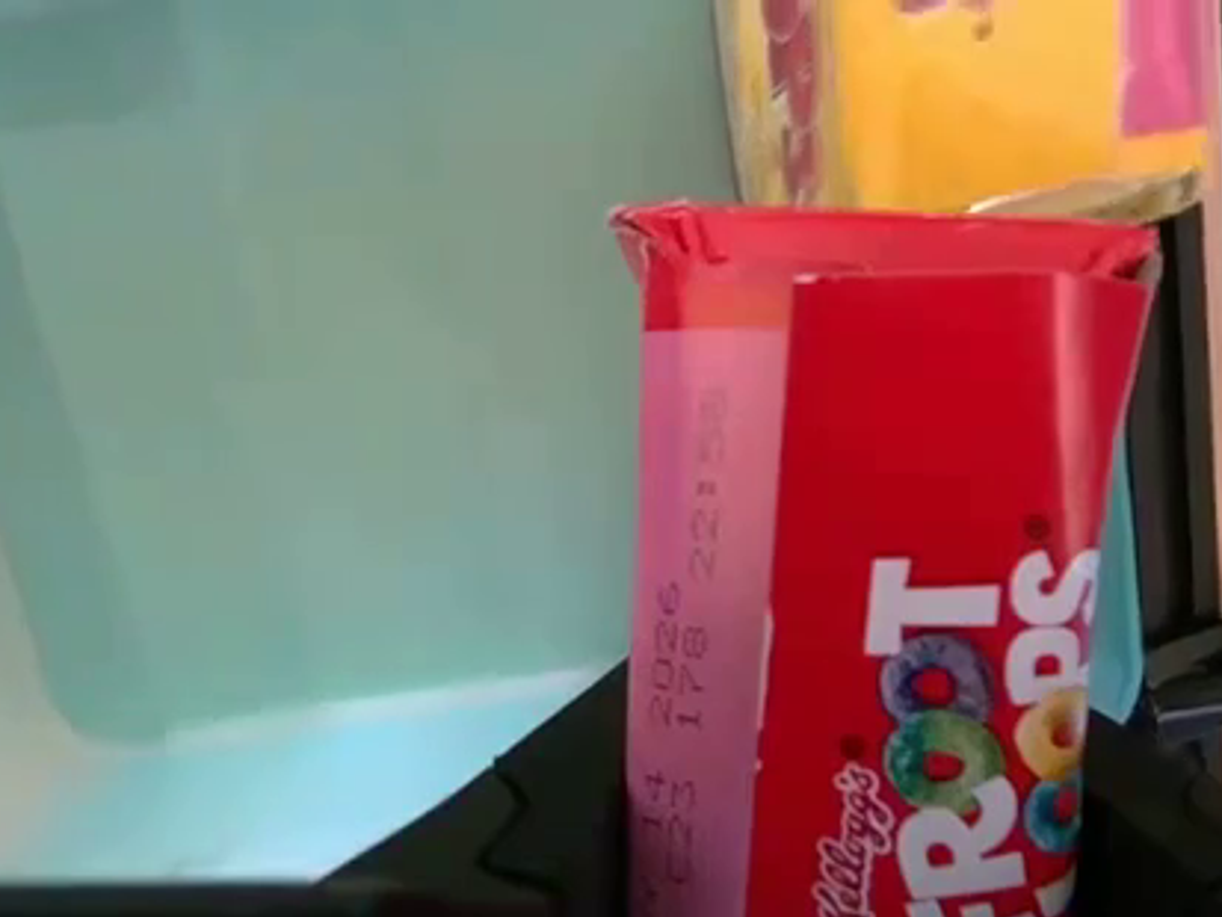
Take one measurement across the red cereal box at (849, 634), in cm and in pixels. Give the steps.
Physical size ≈ 3.2 cm
Edges: (634, 634), (1087, 634)
Size in the image = 1087 - 634 = 453 px
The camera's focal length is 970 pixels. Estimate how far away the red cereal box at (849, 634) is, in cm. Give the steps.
Distance from the camera = focal length * physical size / size in the image = 970 * 3.2 / 453 = 6.9 cm
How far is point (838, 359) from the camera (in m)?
0.063
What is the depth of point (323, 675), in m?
0.239
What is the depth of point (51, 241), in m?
0.213
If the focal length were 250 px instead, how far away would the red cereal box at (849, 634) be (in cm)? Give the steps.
Distance from the camera = focal length * physical size / size in the image = 250 * 3.2 / 453 = 1.8 cm
